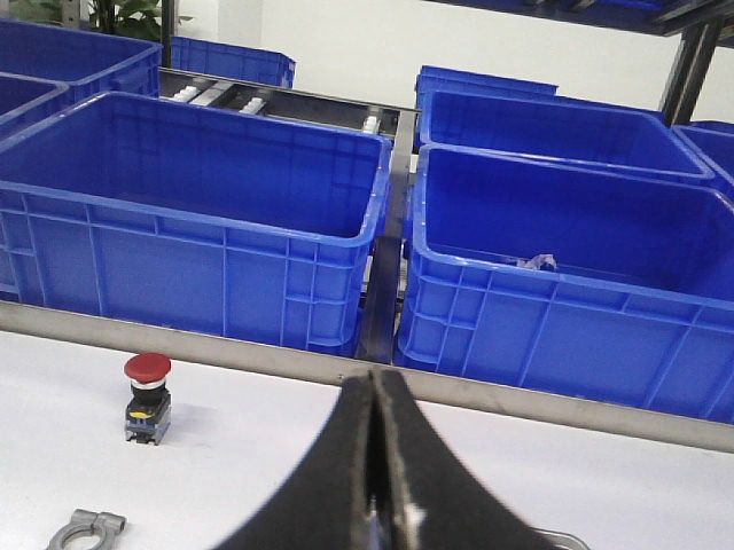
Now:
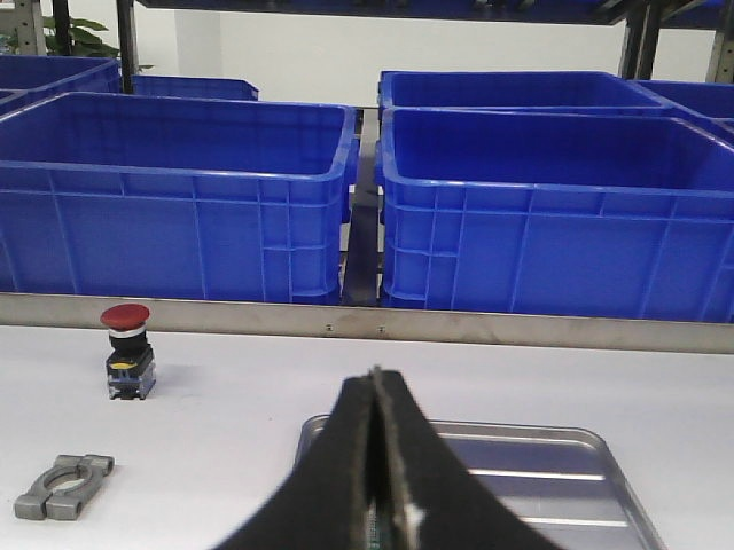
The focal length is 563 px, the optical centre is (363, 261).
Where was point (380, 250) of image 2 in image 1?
[400, 293]
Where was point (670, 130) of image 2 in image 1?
[707, 203]
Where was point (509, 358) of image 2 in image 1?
[512, 432]
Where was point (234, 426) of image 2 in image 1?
[240, 487]
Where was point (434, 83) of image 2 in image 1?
[474, 105]
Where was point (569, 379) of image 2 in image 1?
[568, 466]
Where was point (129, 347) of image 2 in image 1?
[148, 397]
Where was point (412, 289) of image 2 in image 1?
[426, 350]
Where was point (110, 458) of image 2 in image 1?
[123, 518]
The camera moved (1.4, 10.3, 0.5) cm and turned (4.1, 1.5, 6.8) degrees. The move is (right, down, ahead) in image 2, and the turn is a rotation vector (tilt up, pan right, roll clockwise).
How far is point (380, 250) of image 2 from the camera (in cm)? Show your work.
Same point in image 1: (400, 293)
Lens distortion: small
Corrected for the turn = (400, 293) rotated by (-4.1, -1.5, -6.8) degrees = (391, 330)
Parallax in y = 330 - 250 = 80 px
Pixels from centre = 330 - 261 = 69 px
Depth = (focal length × move down - pixels from centre × move ahead) / parallax = (563 × 10.3 - 69 × 0.5) / 80 = (5798.9 - 34.5) / 80 = 5764.4 / 80 = 72.1 cm
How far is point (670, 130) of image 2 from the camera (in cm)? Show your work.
Same point in image 1: (707, 203)
Lens distortion: small
Corrected for the turn = (707, 203) rotated by (-4.1, -1.5, -6.8) degrees = (678, 205)
Parallax in y = 205 - 130 = 75 px
Pixels from centre = 205 - 261 = -56 px
Depth = (focal length × move down - pixels from centre × move ahead) / parallax = (563 × 10.3 - (-56) × 0.5) / 75 = (5798.9 - (-28)) / 75 = 5826.9 / 75 = 77.7 cm
